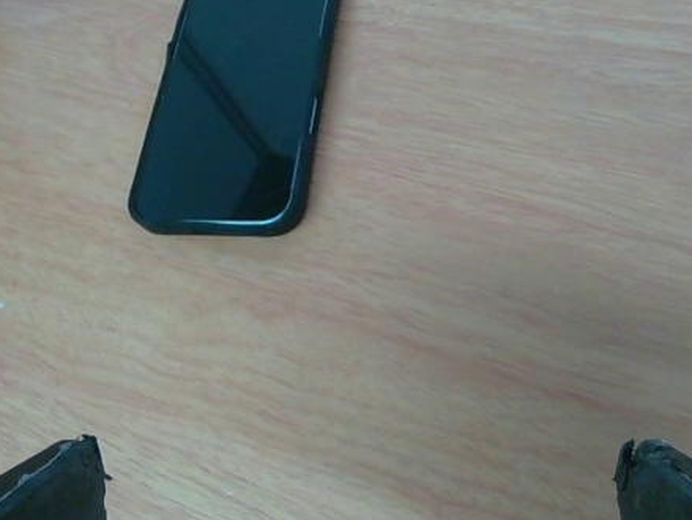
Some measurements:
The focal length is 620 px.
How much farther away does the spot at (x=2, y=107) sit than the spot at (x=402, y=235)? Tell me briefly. 7.7 cm more distance.
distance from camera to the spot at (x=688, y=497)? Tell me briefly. Maybe 7.3 cm.
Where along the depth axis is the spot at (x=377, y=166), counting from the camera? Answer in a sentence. That's 24.8 cm.
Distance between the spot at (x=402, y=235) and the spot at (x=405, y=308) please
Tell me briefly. About 2.9 cm apart.
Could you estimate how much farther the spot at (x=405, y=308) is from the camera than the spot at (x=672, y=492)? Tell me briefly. by 14.6 cm
